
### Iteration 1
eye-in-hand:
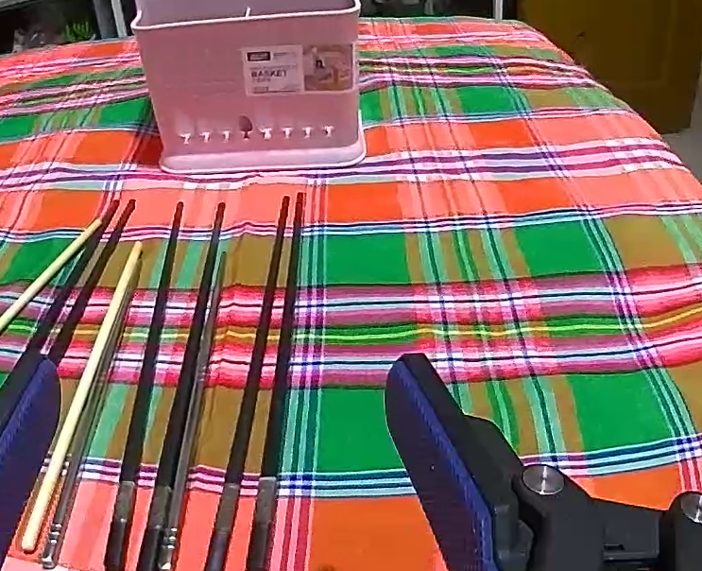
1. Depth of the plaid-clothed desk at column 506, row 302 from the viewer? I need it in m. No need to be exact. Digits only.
0.29

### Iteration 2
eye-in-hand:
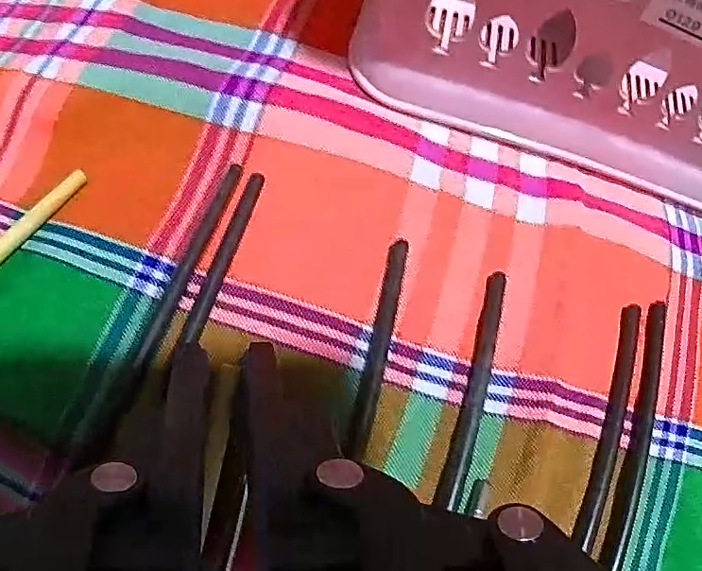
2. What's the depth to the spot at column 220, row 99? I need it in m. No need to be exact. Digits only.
0.16
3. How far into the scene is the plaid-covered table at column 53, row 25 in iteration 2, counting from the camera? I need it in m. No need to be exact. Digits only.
0.16

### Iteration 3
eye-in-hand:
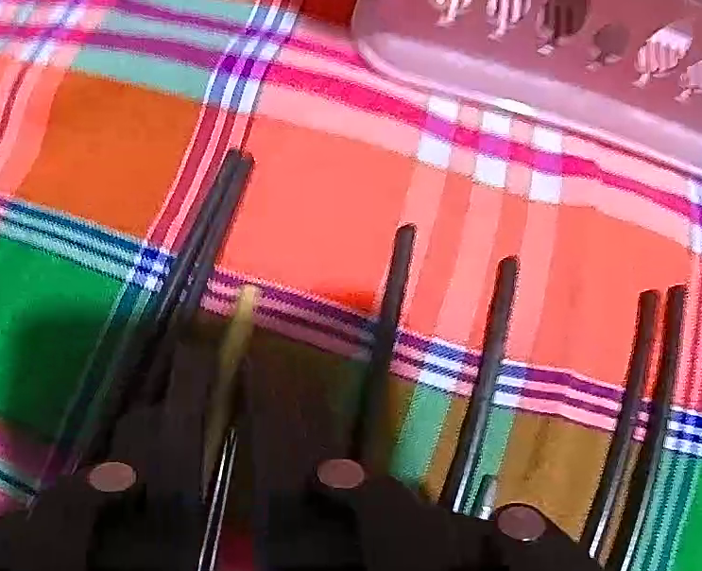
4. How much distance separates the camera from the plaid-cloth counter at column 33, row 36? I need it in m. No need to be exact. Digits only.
0.15
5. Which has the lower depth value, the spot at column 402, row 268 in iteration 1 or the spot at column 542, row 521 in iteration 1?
spot at column 542, row 521 in iteration 1
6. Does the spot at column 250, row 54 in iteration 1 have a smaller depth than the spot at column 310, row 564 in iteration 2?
no
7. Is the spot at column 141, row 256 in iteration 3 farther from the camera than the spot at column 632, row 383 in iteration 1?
no
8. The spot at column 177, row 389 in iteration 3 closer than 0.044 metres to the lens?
no
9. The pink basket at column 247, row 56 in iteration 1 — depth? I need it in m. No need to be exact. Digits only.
0.34
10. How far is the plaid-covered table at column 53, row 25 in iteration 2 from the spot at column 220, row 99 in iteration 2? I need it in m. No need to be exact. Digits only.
0.07
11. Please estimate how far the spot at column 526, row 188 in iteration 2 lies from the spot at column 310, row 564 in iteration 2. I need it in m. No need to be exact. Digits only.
0.12
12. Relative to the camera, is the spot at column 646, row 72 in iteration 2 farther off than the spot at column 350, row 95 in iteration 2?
no
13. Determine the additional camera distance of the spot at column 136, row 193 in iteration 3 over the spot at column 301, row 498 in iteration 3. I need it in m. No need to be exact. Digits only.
0.06
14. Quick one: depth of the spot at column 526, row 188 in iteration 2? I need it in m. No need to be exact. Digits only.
0.16
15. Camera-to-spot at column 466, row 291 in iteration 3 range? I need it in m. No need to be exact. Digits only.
0.14
